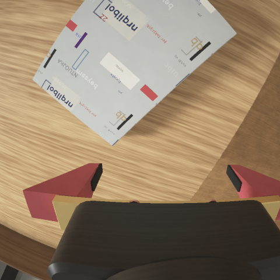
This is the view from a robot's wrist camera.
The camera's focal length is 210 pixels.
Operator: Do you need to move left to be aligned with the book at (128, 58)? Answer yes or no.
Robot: yes
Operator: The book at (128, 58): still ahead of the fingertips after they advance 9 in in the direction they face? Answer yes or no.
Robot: no
